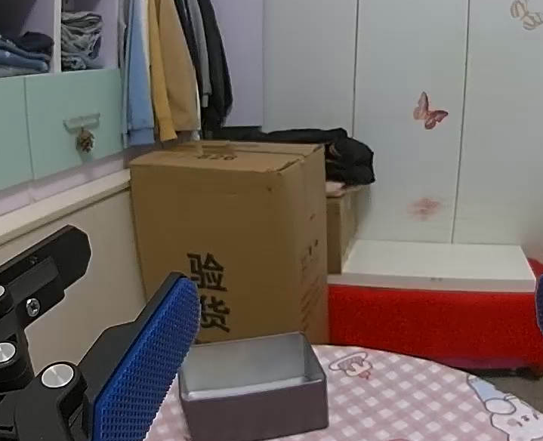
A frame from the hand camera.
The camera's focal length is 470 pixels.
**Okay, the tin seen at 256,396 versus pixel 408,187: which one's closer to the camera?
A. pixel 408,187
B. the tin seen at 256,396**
B.

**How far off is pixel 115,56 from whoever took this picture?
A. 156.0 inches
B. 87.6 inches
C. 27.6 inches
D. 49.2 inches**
D.

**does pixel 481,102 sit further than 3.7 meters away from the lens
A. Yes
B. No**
B.

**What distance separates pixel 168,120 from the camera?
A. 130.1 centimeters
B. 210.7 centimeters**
A.

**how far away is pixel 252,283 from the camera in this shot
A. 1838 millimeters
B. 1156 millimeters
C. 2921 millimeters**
B.

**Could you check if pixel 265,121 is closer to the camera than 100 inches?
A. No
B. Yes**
B.

